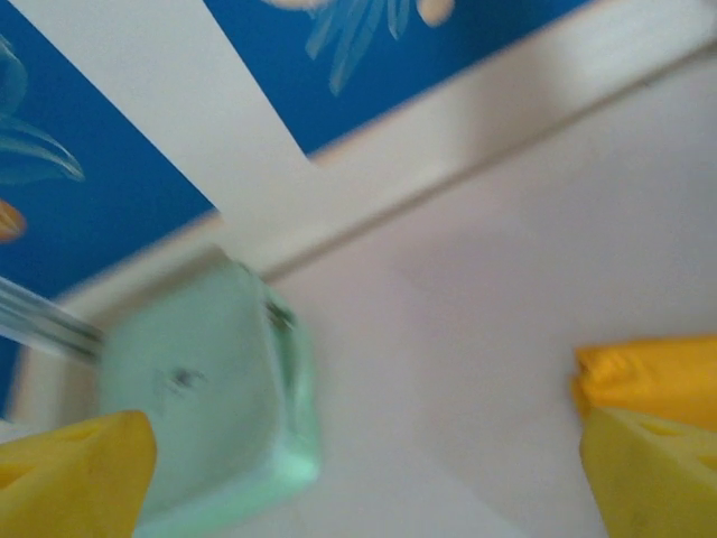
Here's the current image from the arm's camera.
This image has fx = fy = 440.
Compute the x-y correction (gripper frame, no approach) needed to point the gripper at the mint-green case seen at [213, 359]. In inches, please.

left 6.2 inches, then down 8.5 inches

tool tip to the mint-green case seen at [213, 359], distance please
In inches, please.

16.0 inches

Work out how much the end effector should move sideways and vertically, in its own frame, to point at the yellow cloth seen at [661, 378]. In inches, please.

right 9.8 inches, then down 6.6 inches

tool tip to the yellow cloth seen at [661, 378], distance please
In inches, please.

14.6 inches

